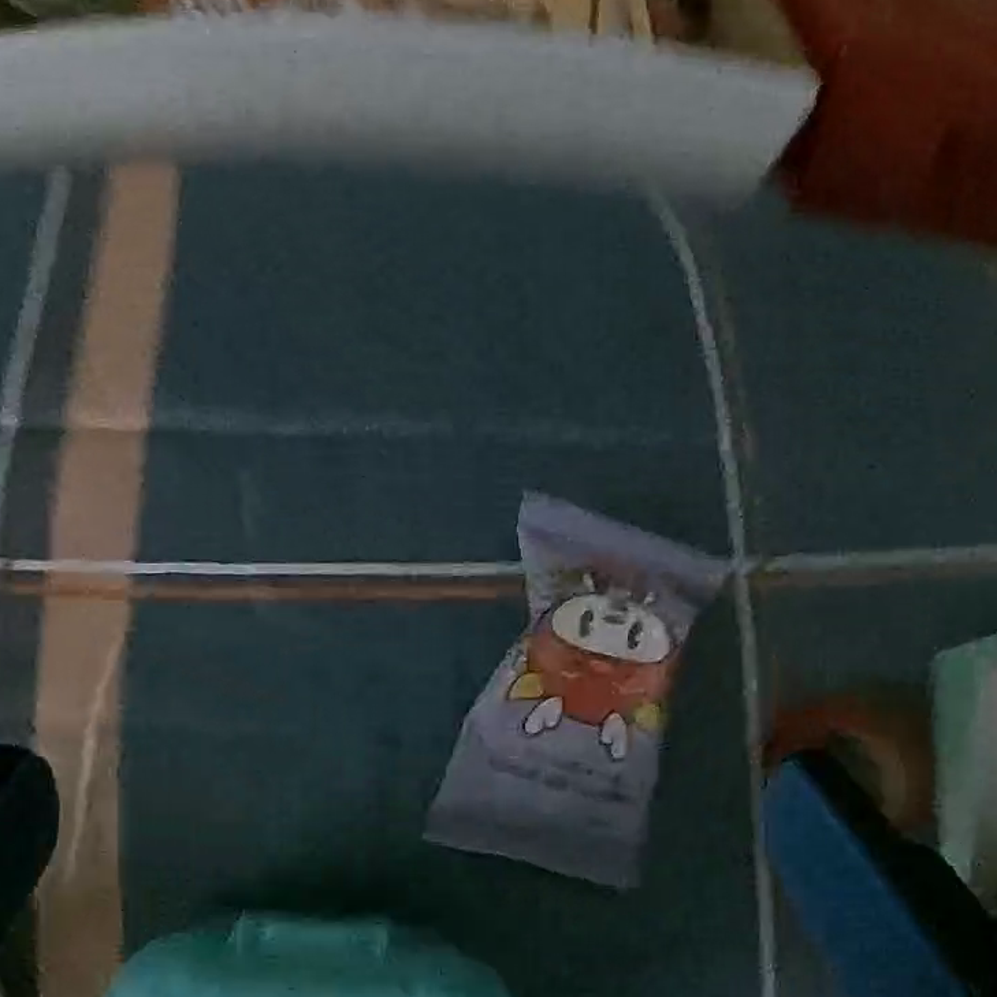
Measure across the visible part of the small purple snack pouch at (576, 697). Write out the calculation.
Real size ~ 10.1 cm
Opposite edges: (529, 862), (626, 525)
Size in pixels = sqrt((626 - 529)**2 + (862 - 525)**2) = 351 px
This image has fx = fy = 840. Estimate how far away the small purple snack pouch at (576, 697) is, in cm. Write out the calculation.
Distance from the camera = focal length * real size / size in pixels = 840 * 10.1 / 351 = 24.2 cm
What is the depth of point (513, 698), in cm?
22.8
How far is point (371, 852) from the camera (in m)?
0.221
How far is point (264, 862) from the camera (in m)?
0.217
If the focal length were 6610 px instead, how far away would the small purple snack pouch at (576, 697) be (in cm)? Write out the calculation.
Distance from the camera = focal length * real size / size in pixels = 6610 * 10.1 / 351 = 190.2 cm
